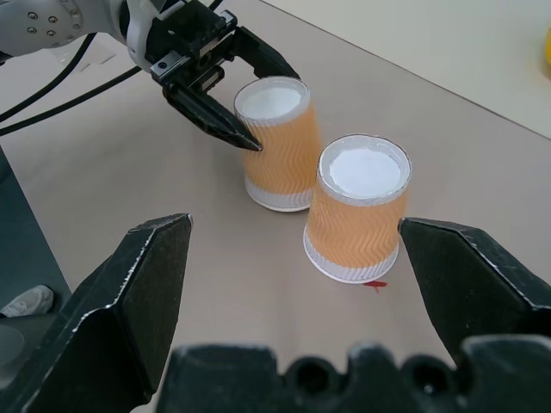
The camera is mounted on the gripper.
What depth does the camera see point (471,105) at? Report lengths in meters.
0.363
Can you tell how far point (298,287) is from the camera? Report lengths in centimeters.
25.0
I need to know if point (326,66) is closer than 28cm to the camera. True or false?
false
